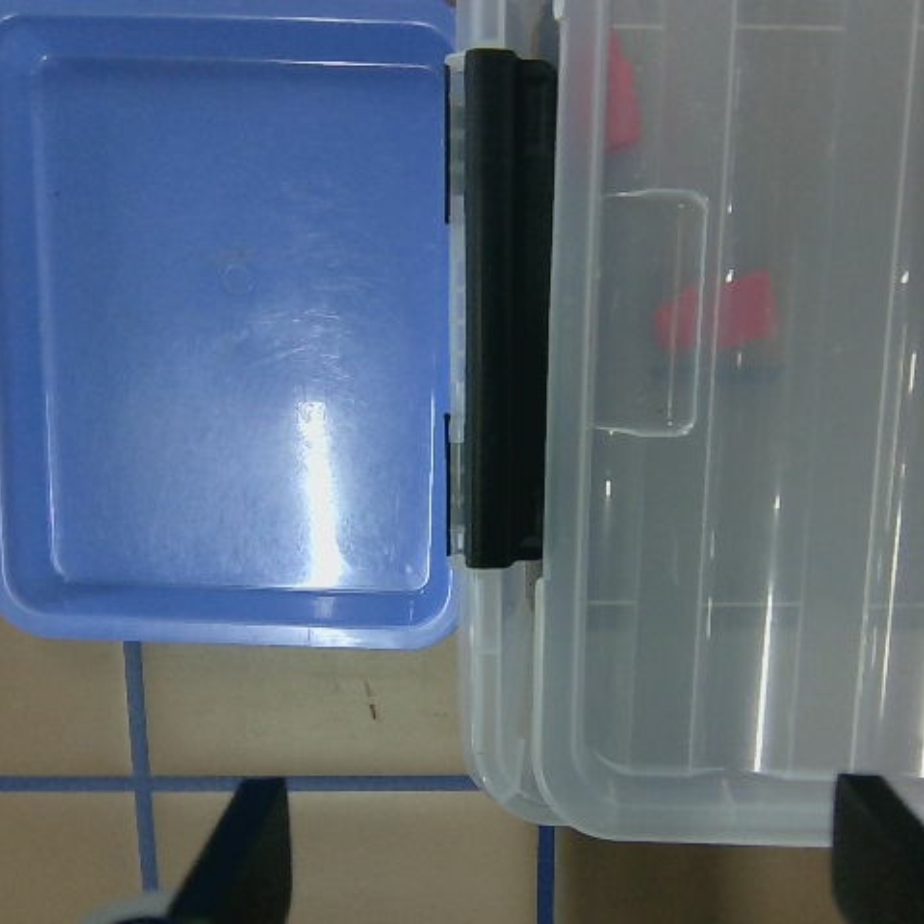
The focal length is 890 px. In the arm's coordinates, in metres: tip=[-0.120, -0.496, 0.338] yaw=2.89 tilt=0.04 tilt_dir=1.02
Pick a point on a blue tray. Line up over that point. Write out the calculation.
Blue tray: pixel (205, 231)
Where the gripper would land: (537, 557)
Offset right in the image ≈ -0.171 m
Offset up in the image ≈ 0.137 m
Image right, in the arm's axes = (cos(yaw), sin(yaw)) = (cos(2.89), sin(2.89)) = (-0.969, 0.249)
Image up, in the arm's axes = (-sin(yaw), cos(yaw)) = (-0.249, -0.969)
Move = offset right * image right + offset up * image up = -0.171 * (-0.969, 0.249) + 0.137 * (-0.249, -0.969) = (0.132, -0.175) m
Target = tip + move = (-0.120, -0.496) + (0.132, -0.175) = (0.012, -0.671) m
Distance to move = sqrt(0.132^2 + (-0.175)^2) = 0.219 m
Lined up to begin with (within 0.02 m)? 0.219 >= 0.02, so no
